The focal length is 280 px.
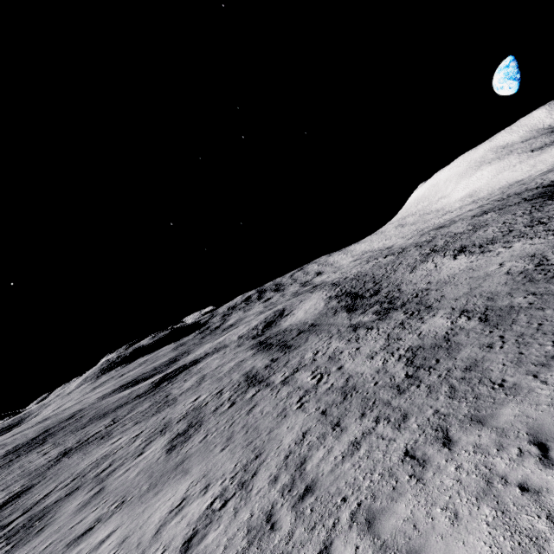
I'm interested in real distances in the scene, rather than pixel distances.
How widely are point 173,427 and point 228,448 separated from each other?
10847 mm

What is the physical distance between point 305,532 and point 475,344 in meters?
11.3

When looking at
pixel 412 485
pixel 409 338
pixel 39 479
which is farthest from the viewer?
pixel 39 479

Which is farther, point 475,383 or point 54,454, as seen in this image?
point 54,454

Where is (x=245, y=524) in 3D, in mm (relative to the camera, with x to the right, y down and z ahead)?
(-911, 7127, 7988)

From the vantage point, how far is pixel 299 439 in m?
11.6

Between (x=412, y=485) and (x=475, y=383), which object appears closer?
(x=412, y=485)

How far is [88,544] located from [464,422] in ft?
49.4

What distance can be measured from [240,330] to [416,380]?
2439 inches

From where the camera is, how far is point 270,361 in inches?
1166

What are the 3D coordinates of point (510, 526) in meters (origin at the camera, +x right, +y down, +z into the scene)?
(3.82, 4.09, 4.54)

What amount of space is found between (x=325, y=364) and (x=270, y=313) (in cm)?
5386

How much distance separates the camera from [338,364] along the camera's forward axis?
1953 cm

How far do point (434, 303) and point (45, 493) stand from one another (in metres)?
34.4

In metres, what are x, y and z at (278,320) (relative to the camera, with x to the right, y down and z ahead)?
(0.28, 9.58, 60.69)

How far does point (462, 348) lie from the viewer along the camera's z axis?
13.4m

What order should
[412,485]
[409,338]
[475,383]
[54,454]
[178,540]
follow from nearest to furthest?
[412,485], [178,540], [475,383], [409,338], [54,454]

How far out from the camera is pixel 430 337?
16875mm

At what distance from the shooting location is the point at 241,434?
15219 millimetres

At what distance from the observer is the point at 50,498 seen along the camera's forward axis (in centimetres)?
1938

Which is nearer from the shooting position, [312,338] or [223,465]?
[223,465]

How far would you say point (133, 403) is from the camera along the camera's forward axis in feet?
132

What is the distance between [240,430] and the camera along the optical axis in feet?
52.1
